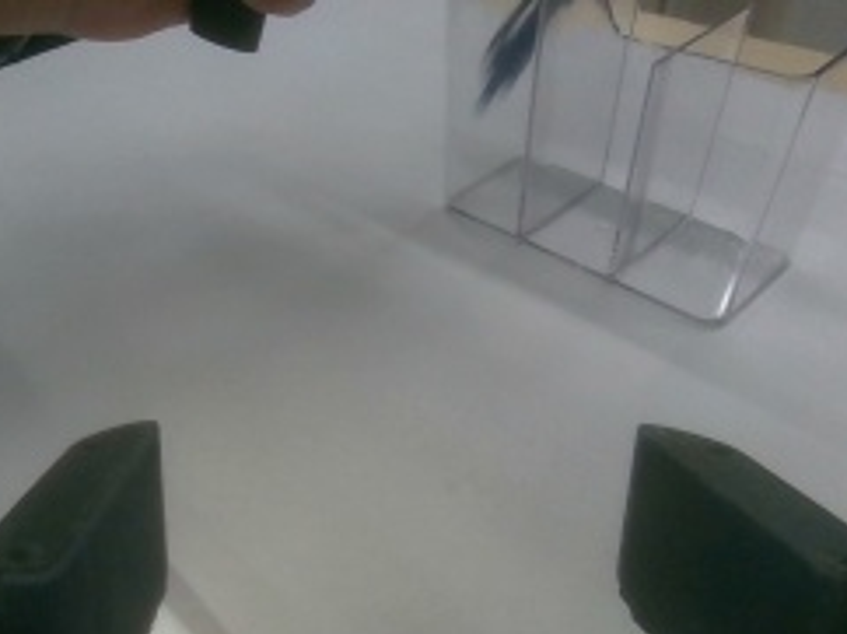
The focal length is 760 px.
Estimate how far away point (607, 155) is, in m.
0.25
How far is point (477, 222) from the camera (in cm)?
31.9
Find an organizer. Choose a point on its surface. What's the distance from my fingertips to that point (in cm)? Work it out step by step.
Where the fingertips would meet: at (384, 465), depth ≈ 11.2 cm
Organizer: at (642, 159), depth ≈ 24.5 cm
Forward = object depth - fingertip depth = 24.5 - 11.2 = 13.3 cm
Right of the fingertips ≈ 9.4 cm
Down from the fingertips ≈ -9.1 cm
Distance = sqrt(forward^2 + right^2 + down^2) = sqrt(13.3^2 + 9.4^2 + (-9.1)^2) = 18.7 cm
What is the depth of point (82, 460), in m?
0.09
